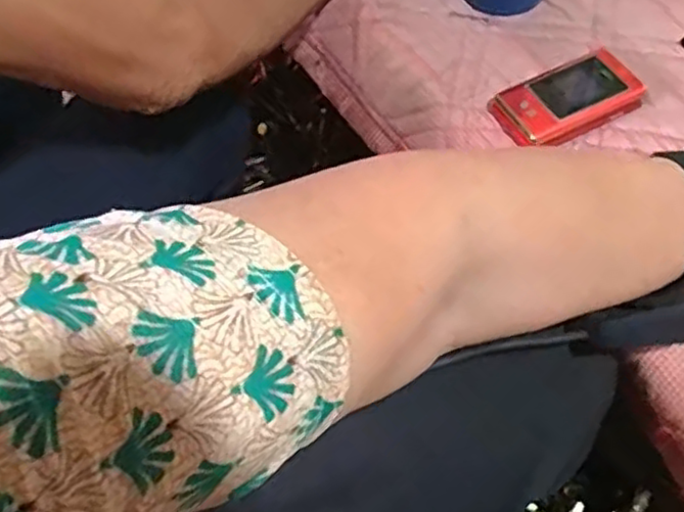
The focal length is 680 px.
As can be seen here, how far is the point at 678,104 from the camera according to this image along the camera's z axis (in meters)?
0.51

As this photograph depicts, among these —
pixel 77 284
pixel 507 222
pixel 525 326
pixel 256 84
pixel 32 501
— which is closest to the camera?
pixel 32 501

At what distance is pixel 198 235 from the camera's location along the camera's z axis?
20.1cm

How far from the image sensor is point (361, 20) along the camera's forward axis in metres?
0.59

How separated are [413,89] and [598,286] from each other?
0.29 meters

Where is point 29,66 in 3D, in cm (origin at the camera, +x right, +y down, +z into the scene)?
(-16.8, -10.2, 37.7)

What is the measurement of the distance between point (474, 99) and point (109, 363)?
0.42 metres

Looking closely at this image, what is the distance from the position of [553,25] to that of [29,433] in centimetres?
53.9

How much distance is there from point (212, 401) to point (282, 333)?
2.8cm

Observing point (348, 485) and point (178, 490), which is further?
point (348, 485)

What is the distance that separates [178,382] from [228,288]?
31 mm

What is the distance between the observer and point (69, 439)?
0.493 feet

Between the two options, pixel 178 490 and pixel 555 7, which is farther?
pixel 555 7

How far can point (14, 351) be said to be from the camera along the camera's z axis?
0.15 meters

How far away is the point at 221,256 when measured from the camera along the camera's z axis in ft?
0.65

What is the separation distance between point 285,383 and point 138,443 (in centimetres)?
4.4

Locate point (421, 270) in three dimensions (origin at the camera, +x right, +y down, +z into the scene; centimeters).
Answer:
(2.7, 0.5, 23.1)

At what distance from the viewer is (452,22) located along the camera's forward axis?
575 millimetres

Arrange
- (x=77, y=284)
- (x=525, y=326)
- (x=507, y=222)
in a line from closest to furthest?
(x=77, y=284) → (x=507, y=222) → (x=525, y=326)

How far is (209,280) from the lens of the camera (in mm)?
189

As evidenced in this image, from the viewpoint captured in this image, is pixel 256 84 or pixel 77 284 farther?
pixel 256 84

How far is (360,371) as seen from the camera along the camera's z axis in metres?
0.21

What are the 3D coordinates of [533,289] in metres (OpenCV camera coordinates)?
(0.080, 0.014, 0.281)
